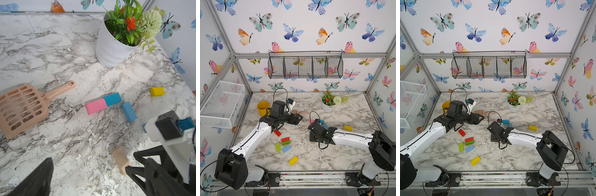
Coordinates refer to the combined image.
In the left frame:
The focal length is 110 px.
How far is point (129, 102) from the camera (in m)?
0.386
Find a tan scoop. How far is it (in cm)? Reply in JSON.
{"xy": [21, 108], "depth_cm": 23.7}
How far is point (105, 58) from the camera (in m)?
0.361
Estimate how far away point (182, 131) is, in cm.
15.3
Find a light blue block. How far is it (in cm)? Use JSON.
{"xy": [129, 111], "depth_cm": 35.0}
